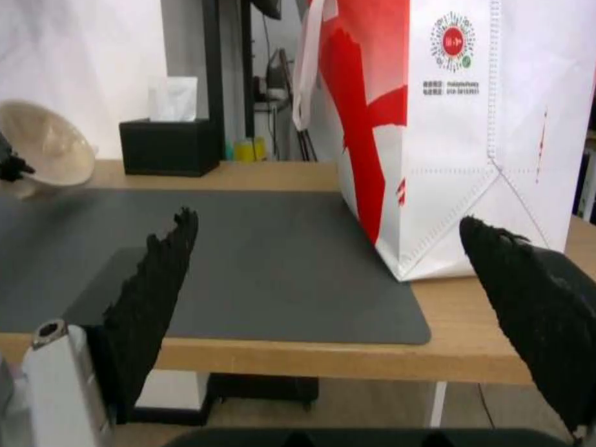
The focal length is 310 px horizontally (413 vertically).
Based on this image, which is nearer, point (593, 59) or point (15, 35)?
point (593, 59)

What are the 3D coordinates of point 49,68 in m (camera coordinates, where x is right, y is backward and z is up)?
(-0.696, -0.880, 0.327)

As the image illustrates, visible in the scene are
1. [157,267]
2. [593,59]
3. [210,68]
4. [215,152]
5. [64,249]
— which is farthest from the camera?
[210,68]

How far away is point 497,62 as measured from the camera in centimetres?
31.1

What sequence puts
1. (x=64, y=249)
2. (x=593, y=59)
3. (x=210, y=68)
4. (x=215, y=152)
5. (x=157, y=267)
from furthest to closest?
(x=210, y=68) → (x=215, y=152) → (x=64, y=249) → (x=593, y=59) → (x=157, y=267)

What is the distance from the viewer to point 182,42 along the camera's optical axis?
93.9 cm

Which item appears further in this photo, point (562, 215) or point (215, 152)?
point (215, 152)

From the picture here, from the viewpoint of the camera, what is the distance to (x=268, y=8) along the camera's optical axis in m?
1.415

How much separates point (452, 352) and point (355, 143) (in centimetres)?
19.7

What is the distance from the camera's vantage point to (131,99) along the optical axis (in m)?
0.885

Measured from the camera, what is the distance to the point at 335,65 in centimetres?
37.8

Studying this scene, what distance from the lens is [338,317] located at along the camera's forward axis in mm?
306

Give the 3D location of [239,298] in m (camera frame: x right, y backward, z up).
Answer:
(-0.062, -0.333, -0.060)

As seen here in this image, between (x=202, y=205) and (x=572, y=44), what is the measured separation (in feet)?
1.738

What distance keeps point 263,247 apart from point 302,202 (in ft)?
0.541

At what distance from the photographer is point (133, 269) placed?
0.086 metres

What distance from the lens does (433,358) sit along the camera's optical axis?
268 mm

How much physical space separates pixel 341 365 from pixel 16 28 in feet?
3.656

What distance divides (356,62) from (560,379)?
31.7 cm

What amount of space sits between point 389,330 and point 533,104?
0.755 feet

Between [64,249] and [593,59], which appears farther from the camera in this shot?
[64,249]

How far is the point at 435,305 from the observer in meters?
0.319

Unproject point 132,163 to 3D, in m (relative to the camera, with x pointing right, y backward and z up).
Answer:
(-0.398, -0.755, 0.108)
